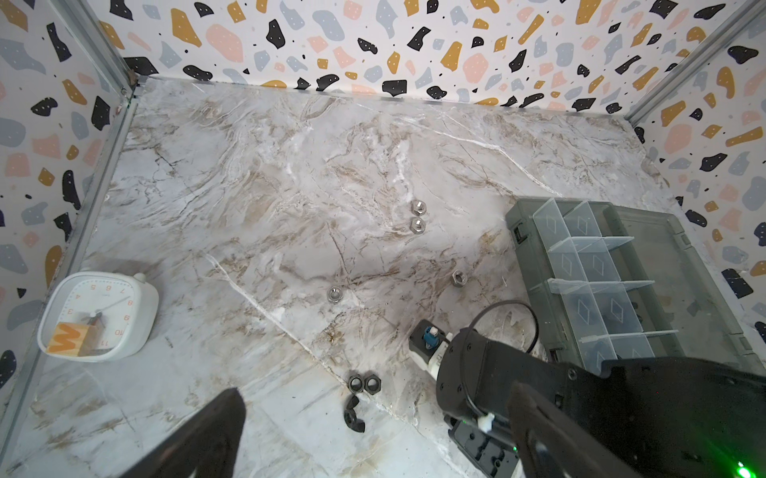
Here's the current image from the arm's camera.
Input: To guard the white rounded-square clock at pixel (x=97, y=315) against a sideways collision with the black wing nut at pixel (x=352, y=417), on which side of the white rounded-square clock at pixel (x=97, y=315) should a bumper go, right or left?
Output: right
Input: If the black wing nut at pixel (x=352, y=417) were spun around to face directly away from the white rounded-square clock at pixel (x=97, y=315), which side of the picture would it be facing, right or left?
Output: right
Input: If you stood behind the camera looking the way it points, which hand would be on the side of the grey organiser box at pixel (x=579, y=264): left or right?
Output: right
